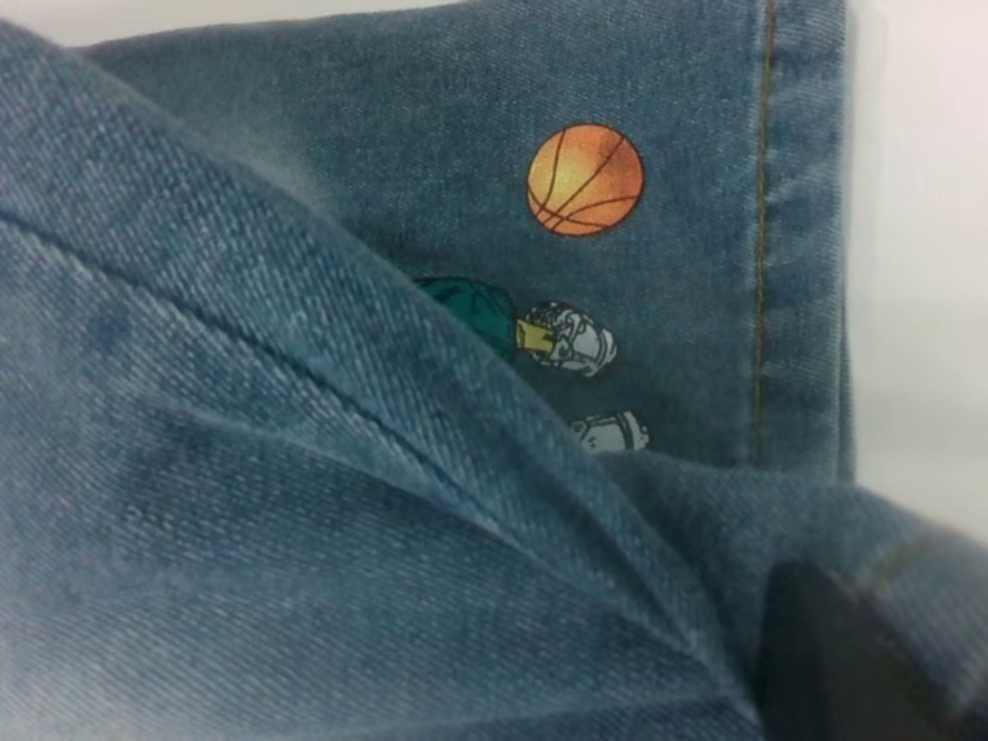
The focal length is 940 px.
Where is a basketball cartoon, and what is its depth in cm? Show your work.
Position in the image: (584, 181)
Edge pixels: (528, 179), (642, 179)
Apparent span = 642 - 528 = 114 px
Physical span: about 3.1 cm
Distance = focal length * physical span / apparent span = 940 * 3.1 / 114 = 25.6 cm
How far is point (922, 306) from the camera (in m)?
0.223
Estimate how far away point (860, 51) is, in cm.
24.8
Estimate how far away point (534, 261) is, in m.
0.253
